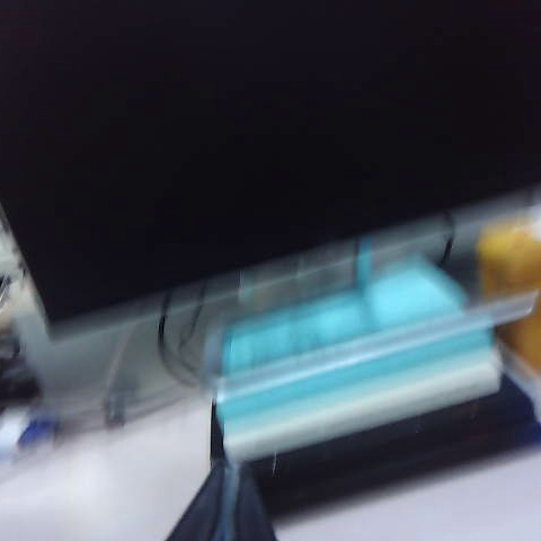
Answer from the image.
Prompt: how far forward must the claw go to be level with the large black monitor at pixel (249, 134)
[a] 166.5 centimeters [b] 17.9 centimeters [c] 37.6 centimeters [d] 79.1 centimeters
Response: c

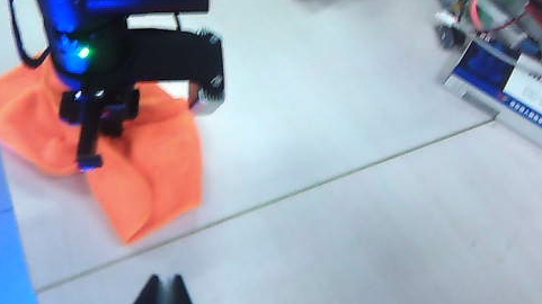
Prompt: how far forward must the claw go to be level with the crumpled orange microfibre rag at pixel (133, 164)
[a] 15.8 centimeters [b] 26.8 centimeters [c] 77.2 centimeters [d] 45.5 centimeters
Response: b

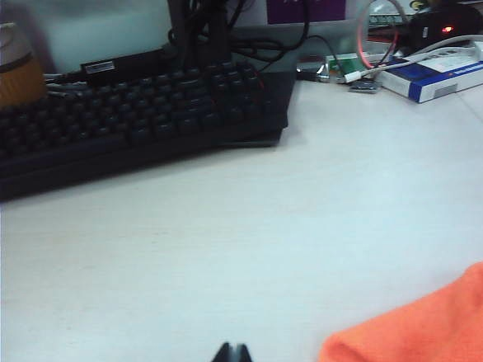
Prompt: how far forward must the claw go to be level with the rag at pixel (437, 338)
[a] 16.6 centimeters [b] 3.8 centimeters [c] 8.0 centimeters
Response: c

